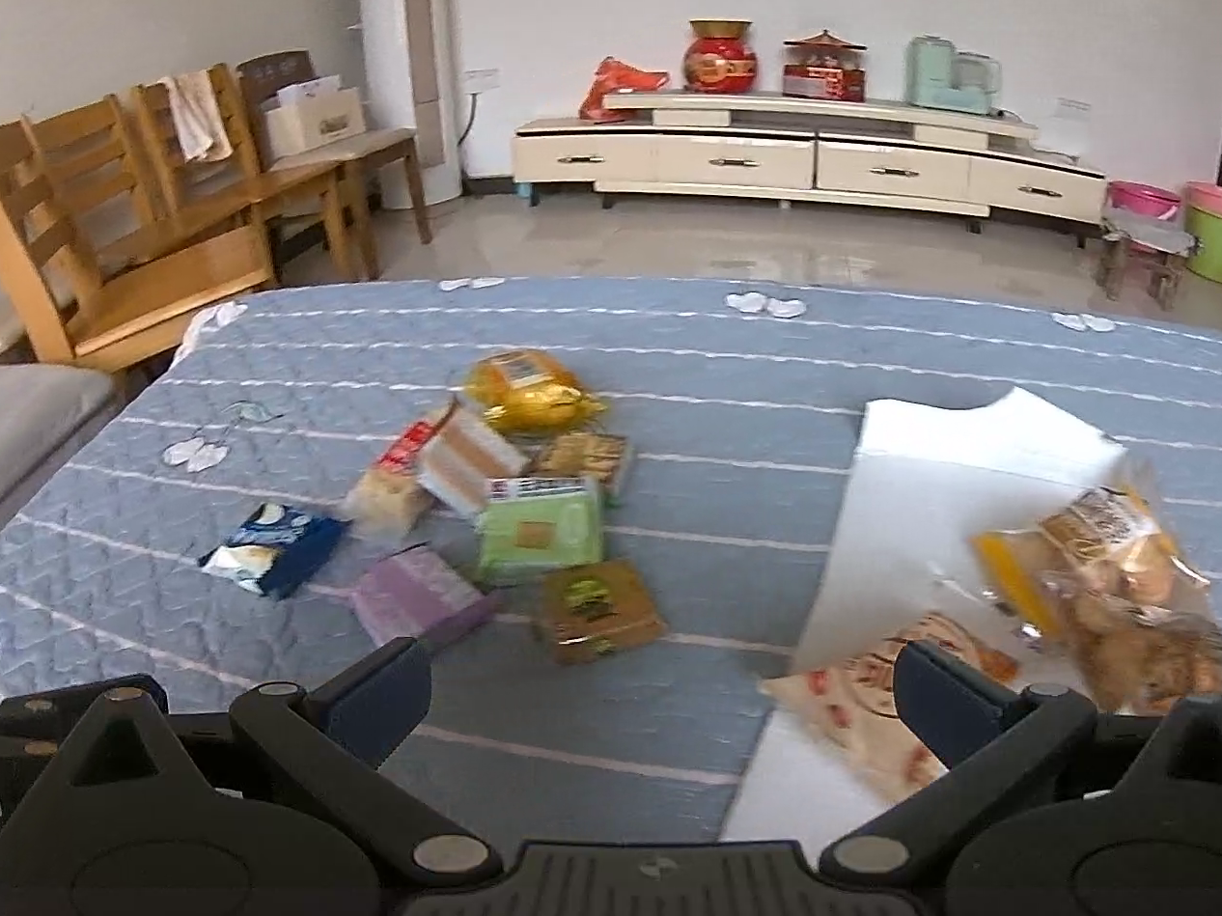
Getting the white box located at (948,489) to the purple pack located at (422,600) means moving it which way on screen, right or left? left
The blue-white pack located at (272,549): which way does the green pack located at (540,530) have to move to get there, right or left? left
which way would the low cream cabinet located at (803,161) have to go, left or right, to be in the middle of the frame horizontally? left
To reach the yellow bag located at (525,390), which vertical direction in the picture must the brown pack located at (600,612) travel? up
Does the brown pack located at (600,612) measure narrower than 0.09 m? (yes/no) Yes.
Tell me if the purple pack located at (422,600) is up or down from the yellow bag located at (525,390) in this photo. down
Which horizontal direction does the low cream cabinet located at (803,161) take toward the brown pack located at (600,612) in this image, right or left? left
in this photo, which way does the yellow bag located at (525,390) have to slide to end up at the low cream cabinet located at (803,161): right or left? right
